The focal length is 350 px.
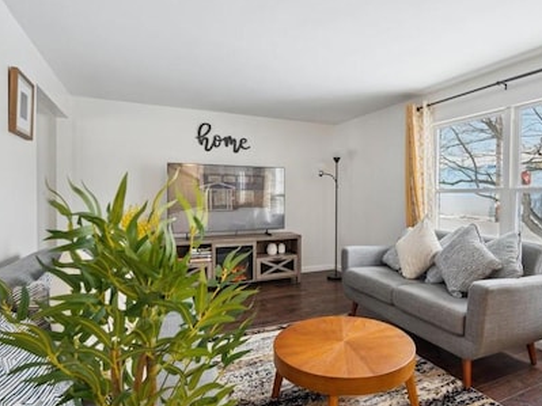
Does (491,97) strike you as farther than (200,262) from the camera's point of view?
No

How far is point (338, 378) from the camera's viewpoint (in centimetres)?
148

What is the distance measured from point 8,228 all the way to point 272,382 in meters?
1.74

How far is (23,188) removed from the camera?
2.49 meters

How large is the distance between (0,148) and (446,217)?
3.59 metres

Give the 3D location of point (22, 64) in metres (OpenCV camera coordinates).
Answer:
(-1.55, -0.88, 2.53)

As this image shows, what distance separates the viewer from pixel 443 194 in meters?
3.54

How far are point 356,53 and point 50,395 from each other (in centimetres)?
264

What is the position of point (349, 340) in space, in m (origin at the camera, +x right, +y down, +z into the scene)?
(0.43, 0.73, 1.83)

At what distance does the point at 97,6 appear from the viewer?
2237 mm

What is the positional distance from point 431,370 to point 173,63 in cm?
303

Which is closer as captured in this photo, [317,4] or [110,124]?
[317,4]

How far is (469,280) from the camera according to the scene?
2.22m

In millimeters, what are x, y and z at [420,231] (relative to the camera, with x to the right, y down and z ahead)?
(1299, 246, 2876)

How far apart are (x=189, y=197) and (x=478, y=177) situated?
318cm

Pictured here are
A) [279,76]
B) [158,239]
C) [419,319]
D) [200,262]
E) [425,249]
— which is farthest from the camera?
[200,262]

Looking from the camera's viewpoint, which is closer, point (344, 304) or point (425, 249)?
point (425, 249)

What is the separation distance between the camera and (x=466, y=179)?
3.25 metres

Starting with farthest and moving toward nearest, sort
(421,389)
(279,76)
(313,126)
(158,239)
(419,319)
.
1. (313,126)
2. (279,76)
3. (419,319)
4. (421,389)
5. (158,239)

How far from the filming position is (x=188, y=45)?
272 centimetres

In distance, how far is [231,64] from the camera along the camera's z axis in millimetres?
3040

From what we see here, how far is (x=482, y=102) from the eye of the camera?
2.99 meters

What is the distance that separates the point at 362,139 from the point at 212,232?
234cm
